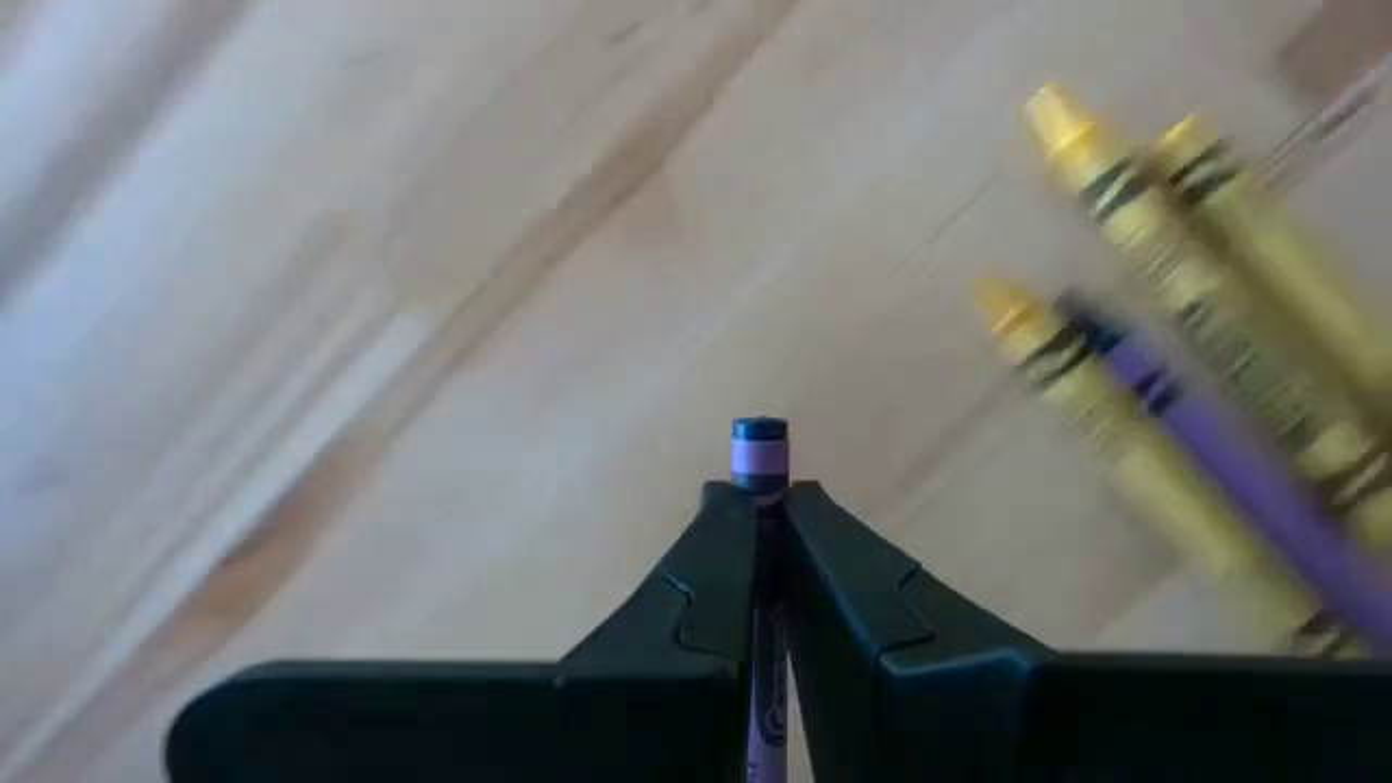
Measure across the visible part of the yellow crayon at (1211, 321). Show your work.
True size ≈ 1.2 cm
Endpoints: (1190, 341), (1249, 289)
Size in pixels = √((1249 − 1190)² + (341 − 289)²) = 79 px
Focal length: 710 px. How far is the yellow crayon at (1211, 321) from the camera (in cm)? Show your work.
Distance from the camera = focal length × true size ÷ size in pixels = 710 × 1.2 ÷ 79 = 10.8 cm
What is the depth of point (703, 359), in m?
0.138
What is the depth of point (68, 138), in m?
0.169
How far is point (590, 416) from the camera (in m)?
0.143
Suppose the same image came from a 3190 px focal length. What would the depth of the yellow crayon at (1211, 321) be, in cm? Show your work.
Distance from the camera = focal length × true size ÷ size in pixels = 3190 × 1.2 ÷ 79 = 48.5 cm
